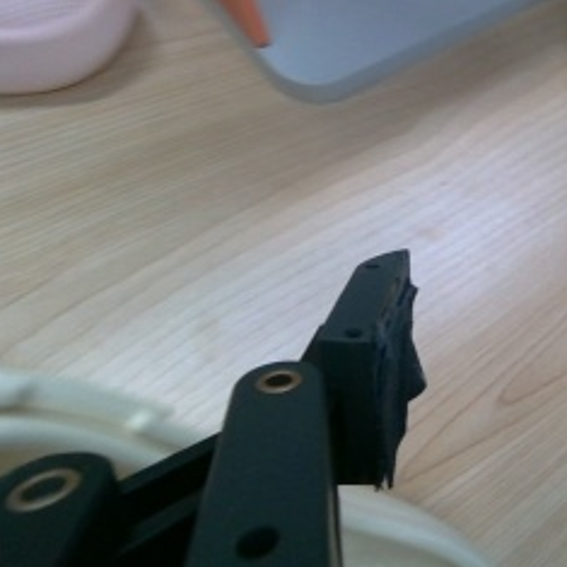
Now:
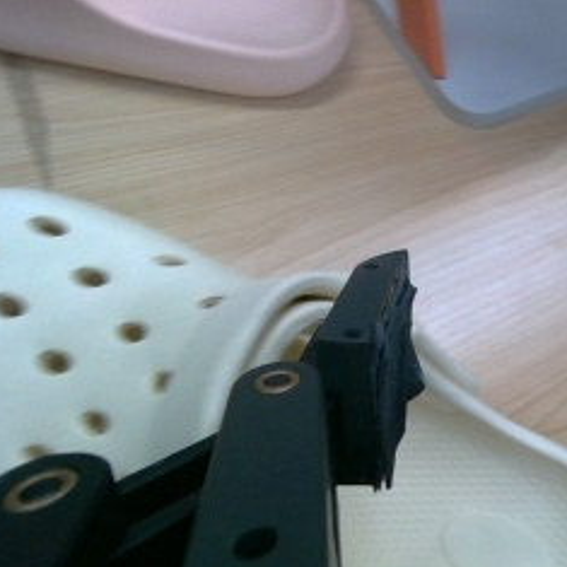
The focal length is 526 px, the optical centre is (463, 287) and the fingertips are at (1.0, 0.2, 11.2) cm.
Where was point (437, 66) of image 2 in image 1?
[258, 30]
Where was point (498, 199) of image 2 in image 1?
[351, 188]
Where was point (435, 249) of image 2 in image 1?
[272, 262]
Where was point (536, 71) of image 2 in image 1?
[390, 23]
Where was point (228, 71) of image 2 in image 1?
out of view
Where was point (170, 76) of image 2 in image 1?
out of view
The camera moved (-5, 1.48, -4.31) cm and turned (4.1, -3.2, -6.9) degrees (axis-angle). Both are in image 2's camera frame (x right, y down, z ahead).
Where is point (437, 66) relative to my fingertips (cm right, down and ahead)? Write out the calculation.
In image 1: (258, 30)
Lens distortion: small
With the camera's turn undone = (258, 30) rotated by (-4.1, 3.2, 6.9) degrees = (325, 60)
Disparity in x = 325 - 437 = -112 px
Pixels from centre = 325 - 463 = -138 px
Depth = (focal length * move right - pixels from centre * move ahead) / disparity = (526 * (-5) - (-138) * (-4.31)) / (-112) = (-2630 - 594.78) / (-112) = -3224.78 / (-112) = 28.8 cm
Right of the camera = (x - centre x) * depth / focal length = (437 - 463) * 28.8 / 526 = -1.4 cm
Down from the camera = (y - centre y) * depth / focal length = (66 - 287) * 28.8 / 526 = -12.1 cm
From the fingertips = (right, down, depth) - fingertips = (-1.4, -12.1, 28.8) - (1.0, 0.2, 11.2) = (-2.4, -12.3, 17.6) cm
Between the fingers? no
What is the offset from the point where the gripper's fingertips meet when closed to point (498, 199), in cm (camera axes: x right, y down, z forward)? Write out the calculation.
In image 1: (351, 188)
Lens distortion: small
With the camera's turn undone = (351, 188) rotated by (-4.1, 3.2, 6.9) degrees = (393, 217)
Disparity in x = 393 - 498 = -105 px
Pixels from centre = 393 - 463 = -70 px
Depth = (focal length * move right - pixels from centre * move ahead) / disparity = (526 * (-5) - (-70) * (-4.31)) / (-105) = (-2630 - 301.7) / (-105) = -2931.7 / (-105) = 27.9 cm
Right of the camera = (x - centre x) * depth / focal length = (498 - 463) * 27.9 / 526 = 1.9 cm
Down from the camera = (y - centre y) * depth / focal length = (199 - 287) * 27.9 / 526 = -4.7 cm
From the fingertips = (right, down, depth) - fingertips = (1.9, -4.7, 27.9) - (1.0, 0.2, 11.2) = (0.9, -4.9, 16.7) cm
Between the fingers? no
